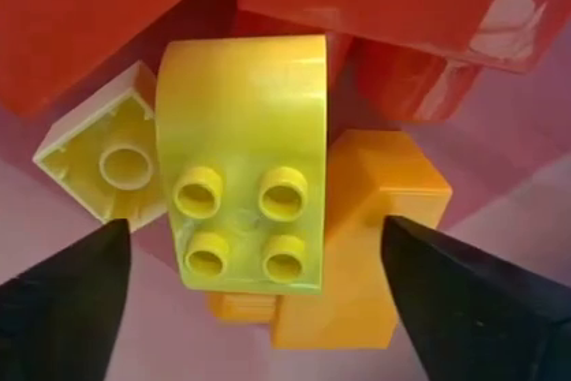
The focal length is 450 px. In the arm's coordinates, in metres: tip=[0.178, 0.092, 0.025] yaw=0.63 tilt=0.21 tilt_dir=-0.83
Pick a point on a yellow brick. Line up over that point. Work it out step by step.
Yellow brick: pixel (246, 176)
Where the gripper would land: (267, 242)
Offset right in the image ≈ -0.007 m
Offset up in the image ≈ 0.028 m
Image right, in the arm's axes = (cos(yaw), sin(yaw)) = (cos(0.63), sin(0.63)) = (0.808, 0.589)
Image up, in the arm's axes = (-sin(yaw), cos(yaw)) = (-0.589, 0.808)
Move = offset right × image right + offset up × image up = -0.007 × (0.808, 0.589) + 0.028 × (-0.589, 0.808) = (-0.022, 0.019) m
New position = tip + move = (0.178, 0.092) + (-0.022, 0.019) = (0.156, 0.111) m
Distance to move = √((-0.022)² + 0.019²) = 0.029 m
Already lined up (within 0.02 m)? 0.029 ≥ 0.02, so no
